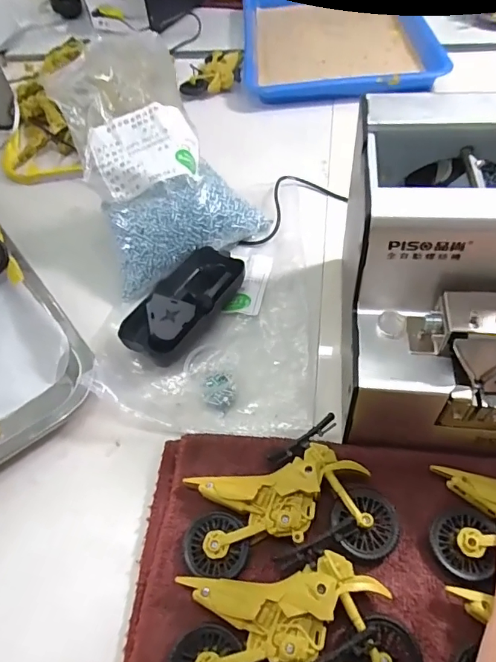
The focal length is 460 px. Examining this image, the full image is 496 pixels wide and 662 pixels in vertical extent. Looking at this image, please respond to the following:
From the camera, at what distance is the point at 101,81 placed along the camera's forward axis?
42.4 cm

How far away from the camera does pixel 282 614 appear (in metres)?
0.231

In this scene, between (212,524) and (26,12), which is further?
(26,12)

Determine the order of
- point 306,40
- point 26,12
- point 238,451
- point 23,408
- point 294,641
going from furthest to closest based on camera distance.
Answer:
point 26,12
point 306,40
point 23,408
point 238,451
point 294,641

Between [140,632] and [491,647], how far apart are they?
170 millimetres

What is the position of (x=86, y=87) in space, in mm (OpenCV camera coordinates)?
(-143, -216, 408)

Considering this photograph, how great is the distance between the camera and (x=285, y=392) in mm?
328

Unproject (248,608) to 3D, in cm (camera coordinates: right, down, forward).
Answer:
(0.0, 14.1, 23.3)

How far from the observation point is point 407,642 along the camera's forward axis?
8.85 inches

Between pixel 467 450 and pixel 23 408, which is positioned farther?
pixel 23 408

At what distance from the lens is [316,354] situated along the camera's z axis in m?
0.347

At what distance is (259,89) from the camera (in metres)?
0.580

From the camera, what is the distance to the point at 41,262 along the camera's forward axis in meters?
0.413

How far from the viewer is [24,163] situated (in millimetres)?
518

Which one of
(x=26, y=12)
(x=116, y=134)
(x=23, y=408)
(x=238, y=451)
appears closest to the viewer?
(x=238, y=451)

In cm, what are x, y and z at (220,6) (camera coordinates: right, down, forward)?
(-4.5, -53.5, 75.8)

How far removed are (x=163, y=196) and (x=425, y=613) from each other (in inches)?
12.99

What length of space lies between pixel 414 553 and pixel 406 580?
0.015 m

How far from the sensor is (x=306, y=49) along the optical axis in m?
0.648

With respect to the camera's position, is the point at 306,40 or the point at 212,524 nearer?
the point at 212,524

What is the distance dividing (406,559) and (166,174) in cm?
31.6

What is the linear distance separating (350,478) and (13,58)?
0.841m

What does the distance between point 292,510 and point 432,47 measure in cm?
59.0
